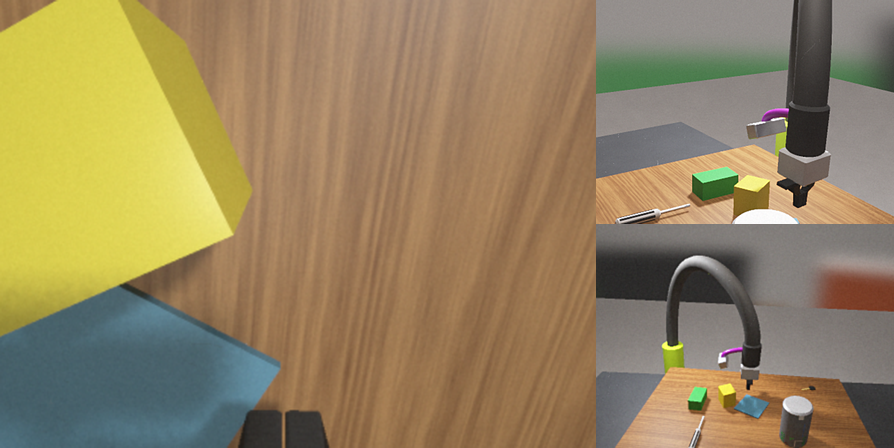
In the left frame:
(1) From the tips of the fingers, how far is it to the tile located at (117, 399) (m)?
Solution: About 0.060 metres.
